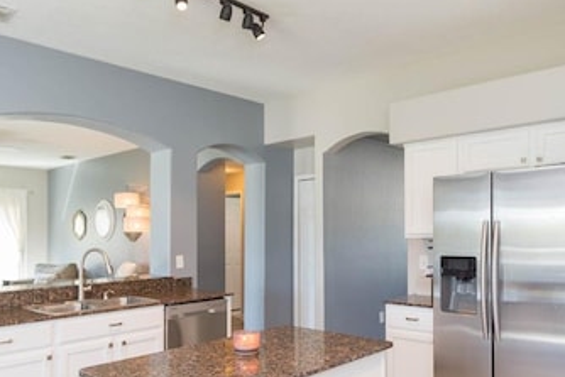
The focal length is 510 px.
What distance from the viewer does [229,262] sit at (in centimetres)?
812

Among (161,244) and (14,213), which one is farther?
(14,213)

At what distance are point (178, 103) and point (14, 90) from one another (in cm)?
141

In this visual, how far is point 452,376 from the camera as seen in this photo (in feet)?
10.3

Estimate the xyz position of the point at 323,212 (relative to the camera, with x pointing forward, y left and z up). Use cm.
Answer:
(489, -39, -24)

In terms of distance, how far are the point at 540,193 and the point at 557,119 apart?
2.13ft

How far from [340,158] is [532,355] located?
2.71 metres

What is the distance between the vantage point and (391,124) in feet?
13.3

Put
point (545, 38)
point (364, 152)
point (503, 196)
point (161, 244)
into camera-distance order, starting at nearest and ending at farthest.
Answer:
point (503, 196), point (545, 38), point (161, 244), point (364, 152)

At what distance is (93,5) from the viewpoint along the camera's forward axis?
10.4ft

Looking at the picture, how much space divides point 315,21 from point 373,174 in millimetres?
2352

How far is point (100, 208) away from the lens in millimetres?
8122

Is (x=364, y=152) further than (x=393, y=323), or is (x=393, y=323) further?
(x=364, y=152)

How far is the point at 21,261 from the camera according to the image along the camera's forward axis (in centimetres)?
900

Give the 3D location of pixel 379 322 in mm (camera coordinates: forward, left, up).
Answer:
(5472, -1051, -1461)

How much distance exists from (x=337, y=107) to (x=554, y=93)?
199 centimetres

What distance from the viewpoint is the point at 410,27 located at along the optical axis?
3585 millimetres

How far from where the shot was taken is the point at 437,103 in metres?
3.78

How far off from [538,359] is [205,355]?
6.29 ft

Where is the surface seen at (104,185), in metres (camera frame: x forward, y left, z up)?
(8.17, 2.86, 0.03)

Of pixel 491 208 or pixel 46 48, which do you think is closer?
pixel 491 208

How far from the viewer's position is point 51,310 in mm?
3481

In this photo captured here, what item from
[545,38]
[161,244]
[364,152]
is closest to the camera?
[545,38]
